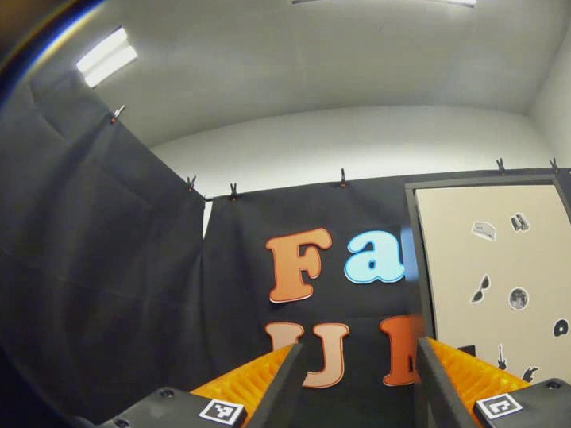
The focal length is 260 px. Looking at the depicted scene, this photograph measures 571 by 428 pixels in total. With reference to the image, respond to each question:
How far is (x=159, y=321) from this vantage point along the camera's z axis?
2.435 feet

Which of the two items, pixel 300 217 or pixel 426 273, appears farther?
pixel 300 217

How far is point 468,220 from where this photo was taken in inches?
16.08

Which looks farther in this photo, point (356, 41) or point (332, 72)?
point (332, 72)

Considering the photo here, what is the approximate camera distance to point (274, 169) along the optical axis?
1.956m

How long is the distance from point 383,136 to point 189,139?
1.952 m

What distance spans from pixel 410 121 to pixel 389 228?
1.410 m

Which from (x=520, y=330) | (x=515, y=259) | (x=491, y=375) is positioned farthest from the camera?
(x=515, y=259)

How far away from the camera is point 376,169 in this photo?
1.665m

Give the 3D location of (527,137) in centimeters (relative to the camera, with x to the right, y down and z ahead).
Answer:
(197.2, -81.7, 131.8)

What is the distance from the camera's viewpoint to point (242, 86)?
1.962m

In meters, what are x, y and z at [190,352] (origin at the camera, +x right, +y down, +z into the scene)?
(-0.405, 0.568, 0.789)

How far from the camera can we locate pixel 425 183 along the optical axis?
1.618ft

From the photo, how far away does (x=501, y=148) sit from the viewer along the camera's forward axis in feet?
4.501

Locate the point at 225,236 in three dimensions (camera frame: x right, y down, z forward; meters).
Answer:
(-0.276, 0.110, 1.133)

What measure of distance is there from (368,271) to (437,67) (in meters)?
1.841

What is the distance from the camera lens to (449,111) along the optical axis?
169.1cm

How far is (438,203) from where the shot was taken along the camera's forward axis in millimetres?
455

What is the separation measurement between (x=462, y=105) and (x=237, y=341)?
2.557 metres

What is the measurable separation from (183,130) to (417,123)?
7.760ft

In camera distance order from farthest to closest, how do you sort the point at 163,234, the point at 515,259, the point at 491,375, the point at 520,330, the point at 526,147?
the point at 526,147, the point at 163,234, the point at 515,259, the point at 520,330, the point at 491,375

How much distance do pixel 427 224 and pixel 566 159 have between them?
6.908 feet

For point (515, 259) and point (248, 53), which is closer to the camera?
point (515, 259)
